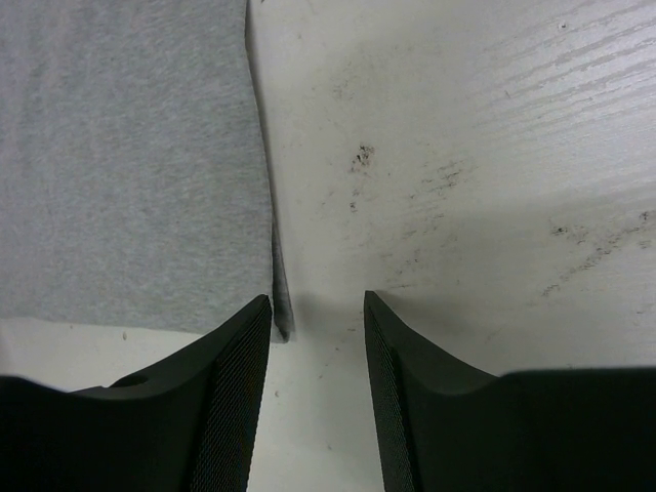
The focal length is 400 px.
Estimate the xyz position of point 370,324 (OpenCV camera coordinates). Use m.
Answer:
(0.012, 0.022, 0.120)

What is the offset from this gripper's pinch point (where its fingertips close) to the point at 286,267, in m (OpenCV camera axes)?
(-0.014, -0.012, 0.024)

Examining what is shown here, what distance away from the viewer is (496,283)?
0.128 meters

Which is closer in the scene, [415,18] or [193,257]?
[415,18]

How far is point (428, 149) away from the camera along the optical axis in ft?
0.433

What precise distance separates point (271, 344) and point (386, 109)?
0.374ft

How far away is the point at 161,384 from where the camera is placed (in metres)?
0.071

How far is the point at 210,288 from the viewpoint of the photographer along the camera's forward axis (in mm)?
201

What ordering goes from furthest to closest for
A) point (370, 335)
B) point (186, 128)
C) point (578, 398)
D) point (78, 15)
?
point (78, 15), point (186, 128), point (370, 335), point (578, 398)

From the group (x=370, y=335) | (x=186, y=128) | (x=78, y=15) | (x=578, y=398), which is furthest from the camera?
(x=78, y=15)

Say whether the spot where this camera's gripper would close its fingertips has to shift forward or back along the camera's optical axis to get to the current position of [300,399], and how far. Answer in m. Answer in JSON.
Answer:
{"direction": "forward", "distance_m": 0.033}

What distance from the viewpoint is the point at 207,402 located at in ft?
0.238

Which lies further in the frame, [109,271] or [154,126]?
[109,271]

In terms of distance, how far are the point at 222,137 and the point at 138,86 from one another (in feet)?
0.215

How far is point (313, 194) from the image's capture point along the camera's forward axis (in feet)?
0.525

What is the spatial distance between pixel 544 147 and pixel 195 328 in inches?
7.11

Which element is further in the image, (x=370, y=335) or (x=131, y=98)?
(x=131, y=98)

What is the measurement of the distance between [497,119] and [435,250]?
0.148 ft

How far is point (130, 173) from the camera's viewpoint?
0.723 feet

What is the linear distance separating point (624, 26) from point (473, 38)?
37mm

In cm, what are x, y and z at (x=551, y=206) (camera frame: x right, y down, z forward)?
(6.4, -1.3, 11.6)

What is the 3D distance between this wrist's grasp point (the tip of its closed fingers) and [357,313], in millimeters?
19

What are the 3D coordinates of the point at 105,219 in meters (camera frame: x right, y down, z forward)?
(-0.136, -0.018, 0.242)

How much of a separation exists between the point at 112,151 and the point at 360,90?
15.8 cm

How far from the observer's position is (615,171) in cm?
10.7

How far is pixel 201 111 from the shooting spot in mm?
184

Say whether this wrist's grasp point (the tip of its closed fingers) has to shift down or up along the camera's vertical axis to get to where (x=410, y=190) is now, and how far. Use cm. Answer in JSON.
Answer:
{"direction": "up", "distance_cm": 4.0}
